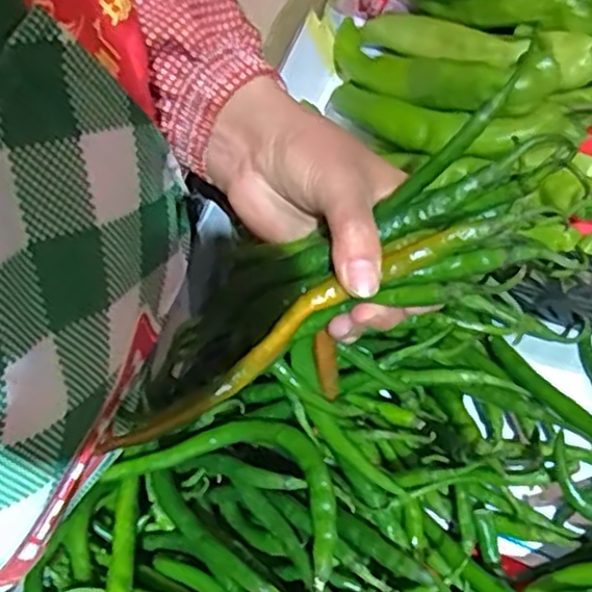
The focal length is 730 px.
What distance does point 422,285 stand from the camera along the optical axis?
312 millimetres

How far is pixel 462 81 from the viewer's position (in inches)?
19.70

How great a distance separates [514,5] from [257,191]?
0.284m

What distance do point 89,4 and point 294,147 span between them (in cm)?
10.1

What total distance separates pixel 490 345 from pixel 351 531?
0.502 feet

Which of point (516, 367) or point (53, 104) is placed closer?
point (53, 104)

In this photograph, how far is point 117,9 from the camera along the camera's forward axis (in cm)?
29.8

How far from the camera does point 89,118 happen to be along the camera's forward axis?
0.266 meters

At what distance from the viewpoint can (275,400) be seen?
44.1cm

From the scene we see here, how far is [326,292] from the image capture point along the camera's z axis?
320 millimetres

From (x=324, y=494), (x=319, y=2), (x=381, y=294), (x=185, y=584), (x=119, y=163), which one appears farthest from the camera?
(x=319, y=2)

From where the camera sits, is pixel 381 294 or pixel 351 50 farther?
pixel 351 50

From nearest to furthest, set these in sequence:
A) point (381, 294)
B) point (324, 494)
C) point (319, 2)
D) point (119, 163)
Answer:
point (119, 163), point (381, 294), point (324, 494), point (319, 2)

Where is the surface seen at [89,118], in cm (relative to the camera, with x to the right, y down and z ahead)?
(-7.1, -6.1, 26.6)

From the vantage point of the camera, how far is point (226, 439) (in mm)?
430

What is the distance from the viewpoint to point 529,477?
1.284 feet

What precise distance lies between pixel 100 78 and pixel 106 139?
0.021m

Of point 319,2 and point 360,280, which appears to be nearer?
point 360,280

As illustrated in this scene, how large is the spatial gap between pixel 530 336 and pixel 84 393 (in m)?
0.301

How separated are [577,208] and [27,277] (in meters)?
0.338

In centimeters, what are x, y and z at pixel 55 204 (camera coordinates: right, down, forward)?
(-8.0, -3.0, 25.5)

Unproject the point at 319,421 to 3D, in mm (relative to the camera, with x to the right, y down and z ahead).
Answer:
(13, 66, 378)

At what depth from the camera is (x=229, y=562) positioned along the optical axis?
39.7 centimetres
